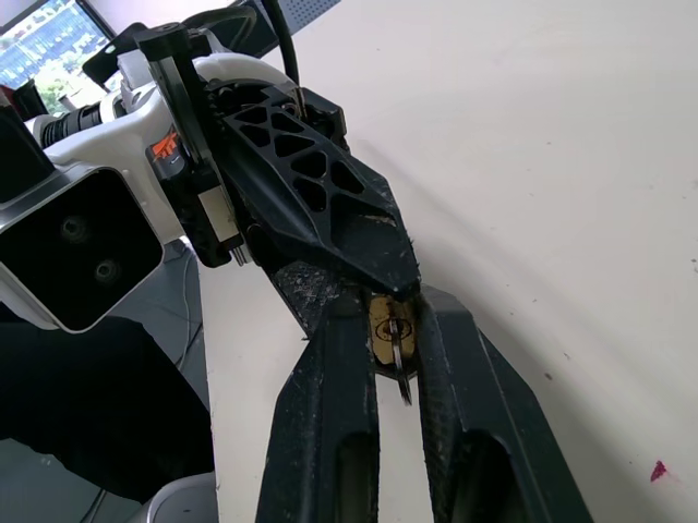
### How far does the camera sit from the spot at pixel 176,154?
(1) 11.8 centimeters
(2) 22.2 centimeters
1

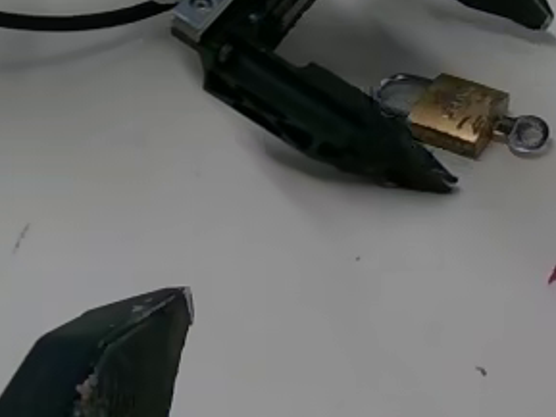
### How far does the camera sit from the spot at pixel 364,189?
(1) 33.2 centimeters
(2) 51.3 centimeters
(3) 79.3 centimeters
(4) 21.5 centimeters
4

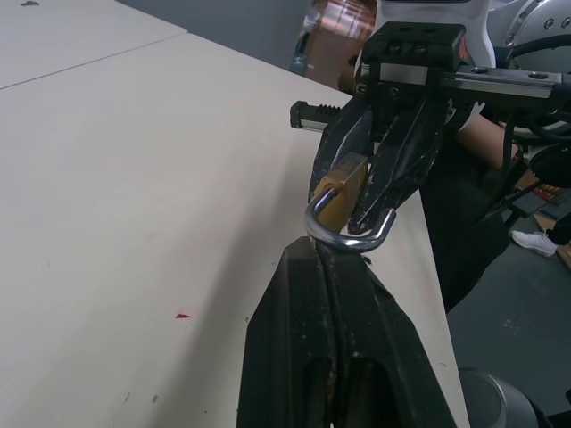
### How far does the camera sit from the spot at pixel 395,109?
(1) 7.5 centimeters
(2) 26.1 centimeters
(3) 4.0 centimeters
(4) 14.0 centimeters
4

